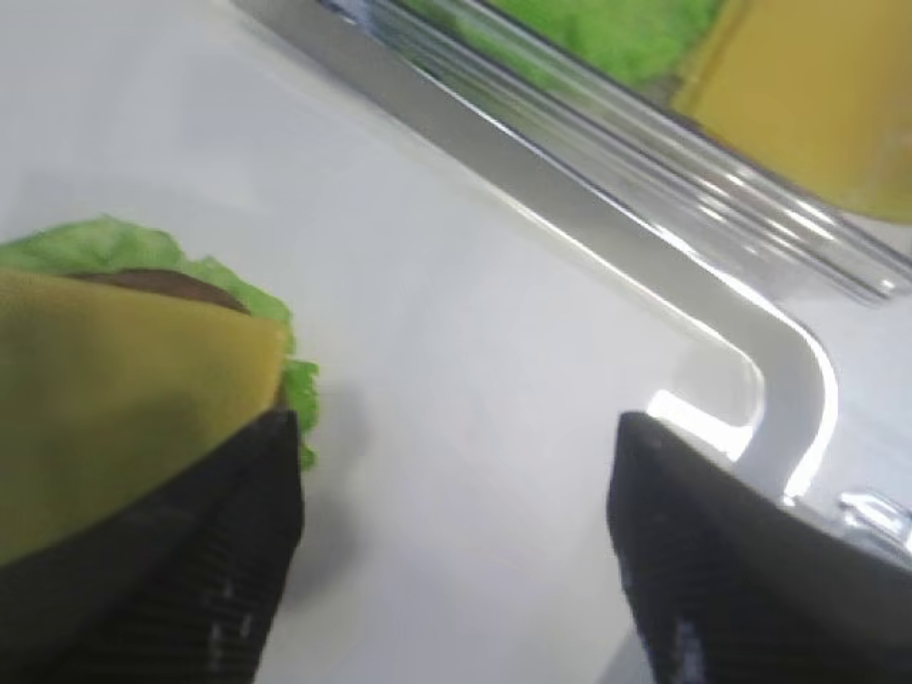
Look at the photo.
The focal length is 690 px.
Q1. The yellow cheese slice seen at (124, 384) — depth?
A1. 7.0 inches

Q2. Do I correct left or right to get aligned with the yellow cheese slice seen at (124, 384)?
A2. Left

